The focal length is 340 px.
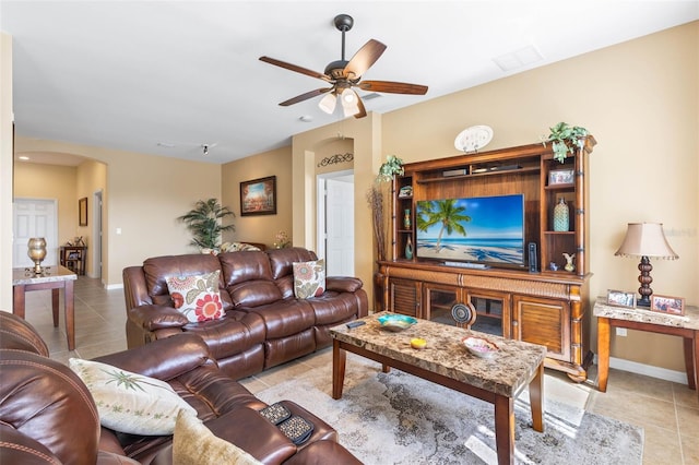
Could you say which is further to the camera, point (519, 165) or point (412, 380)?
point (519, 165)

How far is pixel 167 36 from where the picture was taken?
8.89ft

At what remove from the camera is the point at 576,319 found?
2.65 m

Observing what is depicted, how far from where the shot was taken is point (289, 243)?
6.15m

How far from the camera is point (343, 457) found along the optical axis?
39.8 inches

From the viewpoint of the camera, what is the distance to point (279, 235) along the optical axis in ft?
20.9

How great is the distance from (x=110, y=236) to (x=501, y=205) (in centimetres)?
695

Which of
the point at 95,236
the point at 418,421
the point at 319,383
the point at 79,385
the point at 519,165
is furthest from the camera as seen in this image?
the point at 95,236

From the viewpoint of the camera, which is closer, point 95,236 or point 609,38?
point 609,38

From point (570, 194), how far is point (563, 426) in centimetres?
196

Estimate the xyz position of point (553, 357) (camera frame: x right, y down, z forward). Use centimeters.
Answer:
(166, 102, 274)

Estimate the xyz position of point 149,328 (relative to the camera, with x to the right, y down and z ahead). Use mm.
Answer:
(-1393, 664, 2334)

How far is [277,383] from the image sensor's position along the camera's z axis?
263cm

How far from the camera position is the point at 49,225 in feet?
27.3

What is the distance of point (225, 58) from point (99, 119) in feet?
9.50

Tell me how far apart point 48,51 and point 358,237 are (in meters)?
3.62

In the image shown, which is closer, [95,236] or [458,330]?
[458,330]

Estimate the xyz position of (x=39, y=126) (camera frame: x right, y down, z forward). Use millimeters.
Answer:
(-4585, -1577, 4973)

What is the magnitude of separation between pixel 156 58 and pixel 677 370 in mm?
5104

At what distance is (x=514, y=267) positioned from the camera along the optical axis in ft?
10.7

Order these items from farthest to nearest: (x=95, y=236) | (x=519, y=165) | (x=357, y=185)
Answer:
1. (x=95, y=236)
2. (x=357, y=185)
3. (x=519, y=165)

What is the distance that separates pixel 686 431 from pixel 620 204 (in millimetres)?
1695

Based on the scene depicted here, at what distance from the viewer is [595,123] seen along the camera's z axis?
2973 millimetres
